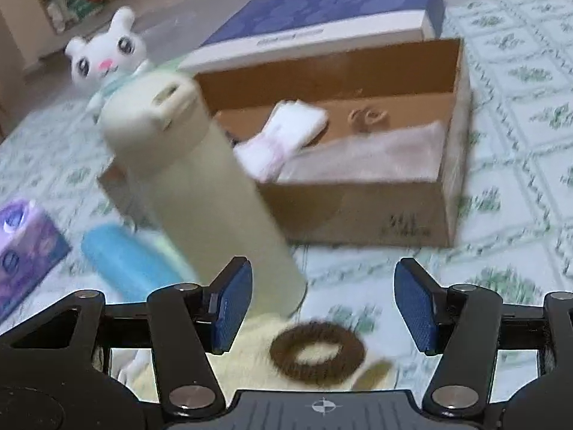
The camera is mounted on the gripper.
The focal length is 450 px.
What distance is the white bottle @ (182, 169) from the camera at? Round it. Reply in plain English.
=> The estimated depth of the white bottle @ (182, 169) from the camera is 24cm.
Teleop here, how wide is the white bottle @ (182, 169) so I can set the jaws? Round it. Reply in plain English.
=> The physical width of the white bottle @ (182, 169) comes out to 6cm.
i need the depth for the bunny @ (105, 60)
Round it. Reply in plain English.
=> The range from the camera to the bunny @ (105, 60) is 60cm.
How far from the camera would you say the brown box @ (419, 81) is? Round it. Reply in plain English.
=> Relative to the camera, the brown box @ (419, 81) sits at a depth of 47cm.
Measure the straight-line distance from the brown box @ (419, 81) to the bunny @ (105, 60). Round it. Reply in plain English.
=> The brown box @ (419, 81) and the bunny @ (105, 60) sit about 45cm from each other.
